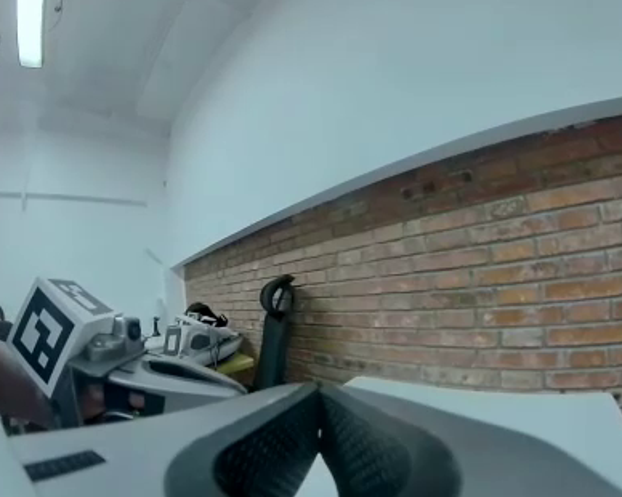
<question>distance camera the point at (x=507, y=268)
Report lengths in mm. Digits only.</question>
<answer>516</answer>
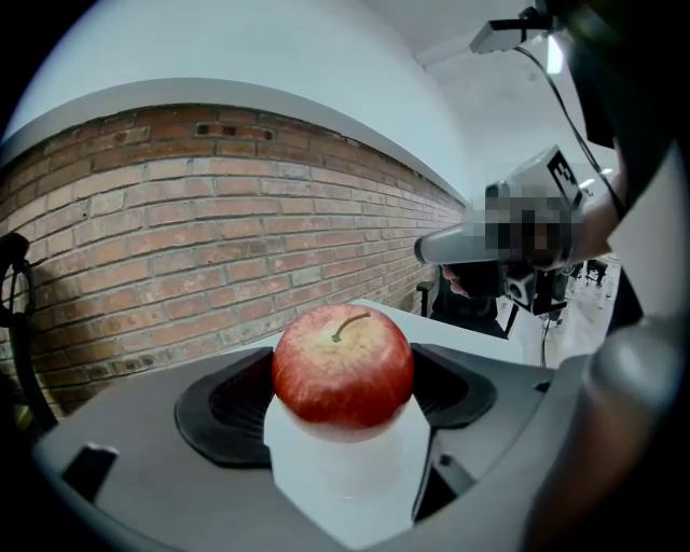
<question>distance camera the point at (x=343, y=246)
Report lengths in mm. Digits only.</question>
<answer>624</answer>
